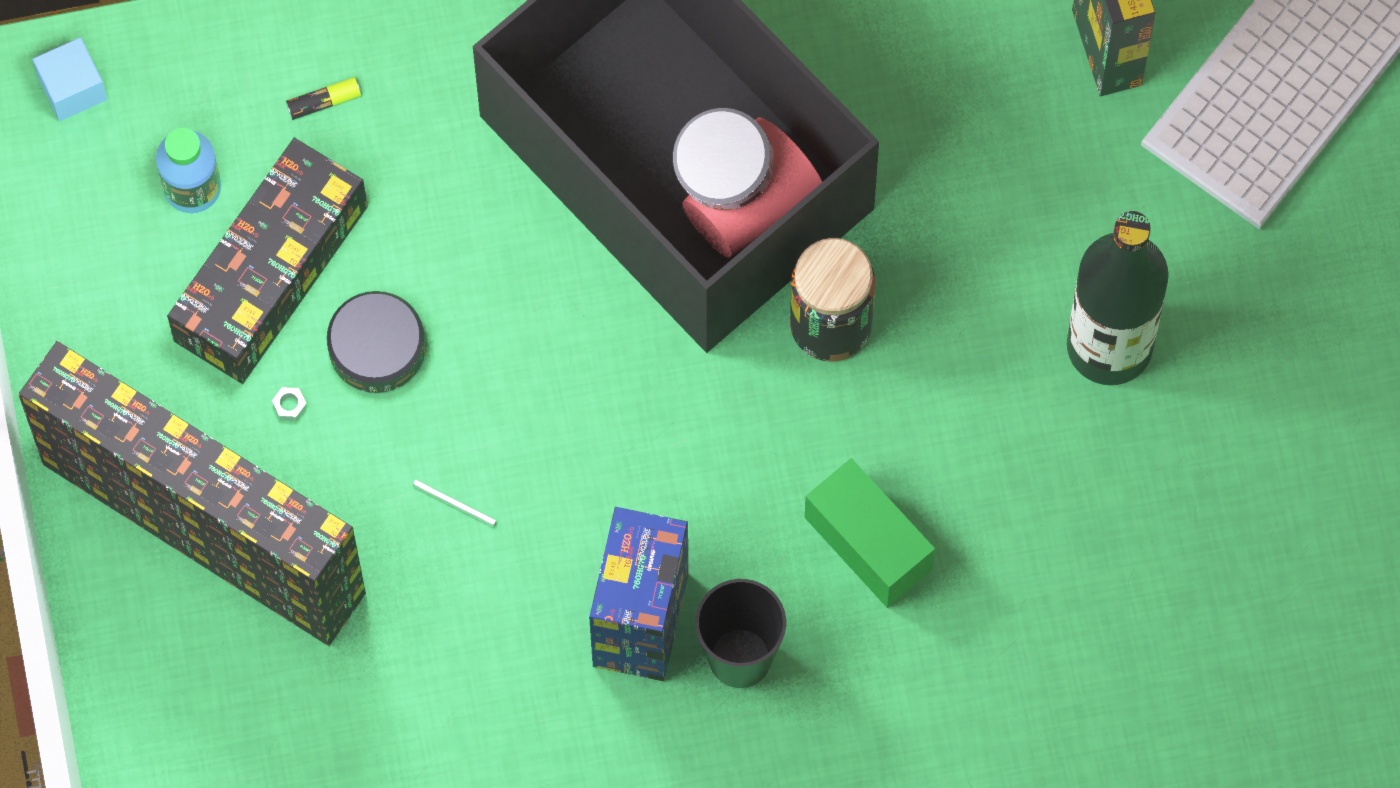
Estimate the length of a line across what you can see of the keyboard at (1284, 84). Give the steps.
Real size ≈ 13.1 cm
Edge pixels: (1225, 37), (1339, 127)
Size in the image = √((1339 − 1225)² + (127 − 37)²) = 145 px
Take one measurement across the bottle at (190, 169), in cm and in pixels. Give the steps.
Real size ≈ 5.0 cm
Edge pixels: (160, 177), (216, 163)
Size in the image = √((216 − 160)² + (177 − 163)²) = 58 px
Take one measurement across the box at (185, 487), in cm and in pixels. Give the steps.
Real size ≈ 35.0 cm
Edge pixels: (24, 385), (361, 599)
Size in the image = √((361 − 24)² + (599 − 385)²) = 399 px
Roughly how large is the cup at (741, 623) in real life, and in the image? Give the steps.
Real size ≈ 8.8 cm
Edge pixels: (724, 582), (763, 677)
Size in the image = √((763 − 724)² + (677 − 582)²) = 103 px
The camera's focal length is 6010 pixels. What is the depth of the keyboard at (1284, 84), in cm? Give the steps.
Distance from the camera = focal length × real size / size in the image = 6010 × 13.1 / 145 = 543.0 cm
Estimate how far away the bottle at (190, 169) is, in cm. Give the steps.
Distance from the camera = focal length × real size / size in the image = 6010 × 5.0 / 58 = 518.1 cm
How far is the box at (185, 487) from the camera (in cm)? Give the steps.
Distance from the camera = focal length × real size / size in the image = 6010 × 35.0 / 399 = 527.2 cm
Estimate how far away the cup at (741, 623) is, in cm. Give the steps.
Distance from the camera = focal length × real size / size in the image = 6010 × 8.8 / 103 = 513.5 cm
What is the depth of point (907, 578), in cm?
516.0
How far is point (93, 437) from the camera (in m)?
5.036
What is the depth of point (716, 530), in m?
5.218
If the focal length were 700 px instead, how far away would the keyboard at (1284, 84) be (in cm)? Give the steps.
Distance from the camera = focal length × real size / size in the image = 700 × 13.1 / 145 = 63.2 cm
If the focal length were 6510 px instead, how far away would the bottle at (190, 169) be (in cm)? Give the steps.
Distance from the camera = focal length × real size / size in the image = 6510 × 5.0 / 58 = 561.2 cm
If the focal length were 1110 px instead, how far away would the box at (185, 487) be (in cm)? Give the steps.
Distance from the camera = focal length × real size / size in the image = 1110 × 35.0 / 399 = 97.4 cm
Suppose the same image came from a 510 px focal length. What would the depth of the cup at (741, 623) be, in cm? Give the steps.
Distance from the camera = focal length × real size / size in the image = 510 × 8.8 / 103 = 43.6 cm
